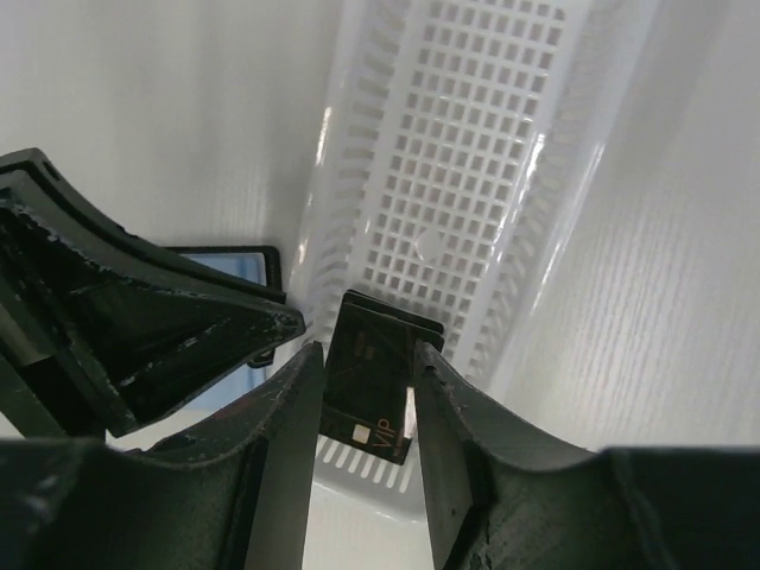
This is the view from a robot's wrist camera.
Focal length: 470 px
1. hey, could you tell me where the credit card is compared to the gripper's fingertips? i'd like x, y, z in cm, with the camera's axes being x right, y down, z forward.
(-0.1, 4.7, 10.9)
